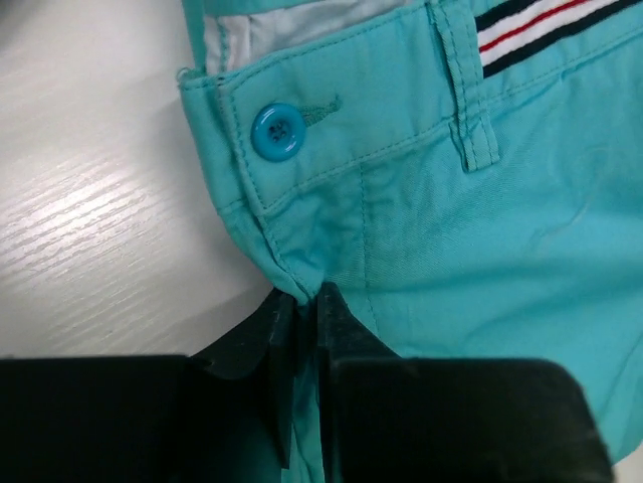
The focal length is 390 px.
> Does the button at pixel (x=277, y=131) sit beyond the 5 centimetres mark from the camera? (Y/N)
Y
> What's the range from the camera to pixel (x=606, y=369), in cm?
18.7 centimetres
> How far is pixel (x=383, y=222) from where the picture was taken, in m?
0.131 metres
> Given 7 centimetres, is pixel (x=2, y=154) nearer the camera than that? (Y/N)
N
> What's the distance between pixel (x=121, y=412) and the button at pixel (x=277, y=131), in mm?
91 millimetres
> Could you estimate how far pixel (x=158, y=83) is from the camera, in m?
0.135 metres
